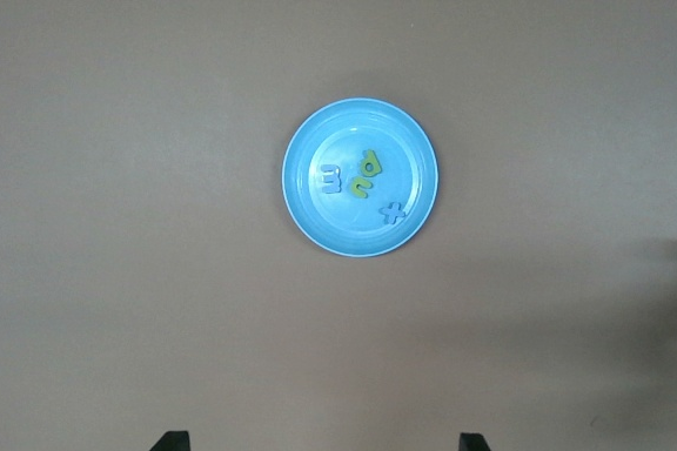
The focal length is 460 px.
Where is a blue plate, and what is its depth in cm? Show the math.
Pixel: (326, 224)
Opposite edges: (304, 122), (415, 233)
Span in pixels = √((415 - 304)² + (233 - 122)²) = 157 px
Physical span ≈ 20.1 cm
Depth = focal length × physical span / span in pixels = 460 × 20.1 / 157 = 58.9 cm
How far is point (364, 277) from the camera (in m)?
0.630
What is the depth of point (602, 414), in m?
0.656
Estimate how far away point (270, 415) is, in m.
0.675
